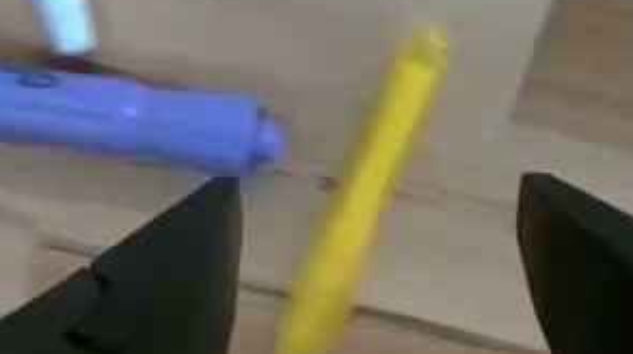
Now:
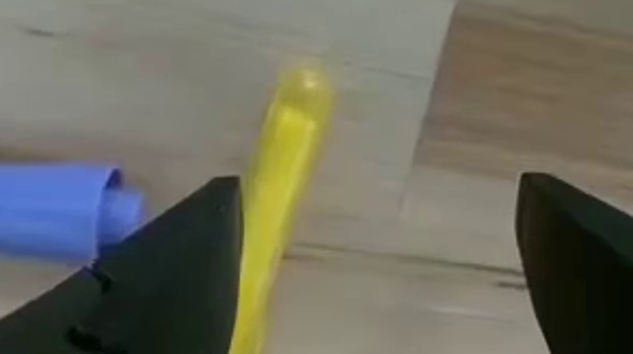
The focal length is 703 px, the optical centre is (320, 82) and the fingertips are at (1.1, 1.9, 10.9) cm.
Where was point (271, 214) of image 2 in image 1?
[385, 153]
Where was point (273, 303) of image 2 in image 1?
[379, 236]
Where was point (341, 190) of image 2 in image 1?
[447, 136]
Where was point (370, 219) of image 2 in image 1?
[470, 164]
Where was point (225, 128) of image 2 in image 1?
[354, 74]
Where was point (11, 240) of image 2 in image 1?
[175, 154]
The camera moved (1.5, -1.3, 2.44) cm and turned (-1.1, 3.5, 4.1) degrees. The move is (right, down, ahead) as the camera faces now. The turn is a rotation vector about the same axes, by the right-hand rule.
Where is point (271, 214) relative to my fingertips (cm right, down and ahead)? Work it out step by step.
In image 1: (385, 153)
Lens distortion: small
Without the rotation = (385, 153) rotated by (1.1, -3.5, -4.1) degrees = (346, 136)
Disparity in y = 136 - 214 = -78 px
Pixels from centre = 136 - 82 = 54 px
Depth = (focal length × move down - pixels from centre × move ahead) / disparity = (703 × (-1.3) - 54 × 2.44) / (-78) = (-913.9 - 131.76) / (-78) = -1045.66 / (-78) = 13.4 cm
Right of the camera = (x - centre x) × depth / focal length = (271 - 320) × 13.4 / 703 = -0.9 cm
Down from the camera = (y - centre y) × depth / focal length = (214 - 82) × 13.4 / 703 = 2.5 cm
From the fingertips = (right, down, depth) - fingertips = (-0.9, 2.5, 13.4) - (1.1, 1.9, 10.9) = (-2.0, 0.6, 2.5) cm
Between the fingers? no
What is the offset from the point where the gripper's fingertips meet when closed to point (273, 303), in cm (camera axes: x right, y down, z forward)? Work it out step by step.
In image 1: (379, 236)
Lens distortion: small
Without the rotation = (379, 236) rotated by (1.1, -3.5, -4.1) degrees = (346, 218)
Disparity in y = 218 - 303 = -85 px
Pixels from centre = 218 - 82 = 136 px
Depth = (focal length × move down - pixels from centre × move ahead) / disparity = (703 × (-1.3) - 136 × 2.44) / (-85) = (-913.9 - 331.84) / (-85) = -1245.74 / (-85) = 14.7 cm
Right of the camera = (x - centre x) × depth / focal length = (273 - 320) × 14.7 / 703 = -1.0 cm
Down from the camera = (y - centre y) × depth / focal length = (303 - 82) × 14.7 / 703 = 4.6 cm
From the fingertips = (right, down, depth) - fingertips = (-1.0, 4.6, 14.7) - (1.1, 1.9, 10.9) = (-2.1, 2.7, 3.8) cm
Between the fingers? no
